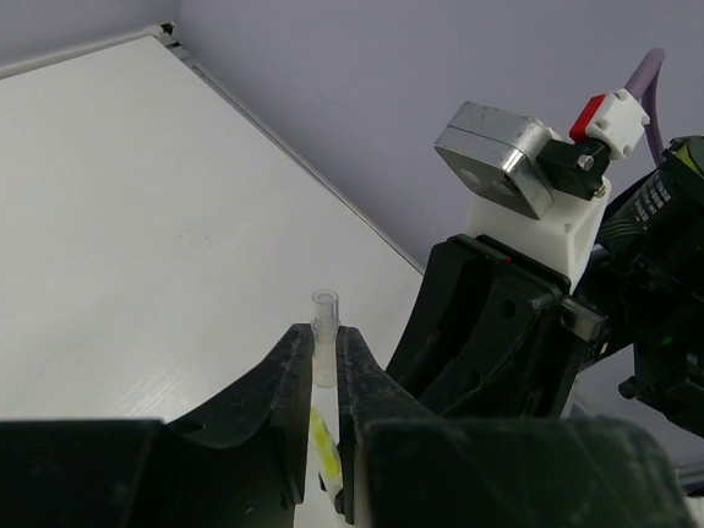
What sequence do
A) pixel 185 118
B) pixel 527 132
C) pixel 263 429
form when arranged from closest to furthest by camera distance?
pixel 263 429 → pixel 527 132 → pixel 185 118

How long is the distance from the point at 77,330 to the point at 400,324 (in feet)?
1.244

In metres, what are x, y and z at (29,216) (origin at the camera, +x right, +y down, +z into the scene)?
(-0.321, -0.048, 0.468)

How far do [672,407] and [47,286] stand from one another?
1.626 ft

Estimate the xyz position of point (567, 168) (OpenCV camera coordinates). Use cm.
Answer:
(7.7, -3.4, 17.4)

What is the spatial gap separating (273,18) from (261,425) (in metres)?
0.706

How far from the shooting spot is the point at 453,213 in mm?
692

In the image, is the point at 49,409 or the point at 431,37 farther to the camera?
the point at 431,37

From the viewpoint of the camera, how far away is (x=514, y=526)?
1.17 inches

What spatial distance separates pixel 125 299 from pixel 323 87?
1.322 ft

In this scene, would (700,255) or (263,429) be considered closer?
(263,429)

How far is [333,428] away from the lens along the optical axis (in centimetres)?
51.7

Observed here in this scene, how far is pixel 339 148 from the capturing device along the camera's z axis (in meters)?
0.726

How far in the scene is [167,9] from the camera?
2.360 feet

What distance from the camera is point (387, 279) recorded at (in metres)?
0.671

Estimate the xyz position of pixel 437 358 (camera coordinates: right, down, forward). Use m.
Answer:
(0.038, 0.042, 0.214)

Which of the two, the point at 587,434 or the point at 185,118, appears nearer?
the point at 587,434

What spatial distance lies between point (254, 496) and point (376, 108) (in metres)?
0.659

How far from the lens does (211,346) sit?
0.489 metres

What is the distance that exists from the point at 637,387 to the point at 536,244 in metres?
0.126

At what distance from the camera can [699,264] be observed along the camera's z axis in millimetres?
215

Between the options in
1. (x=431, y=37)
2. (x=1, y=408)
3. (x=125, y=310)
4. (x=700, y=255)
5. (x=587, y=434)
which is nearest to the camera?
(x=587, y=434)

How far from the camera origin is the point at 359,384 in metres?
0.095
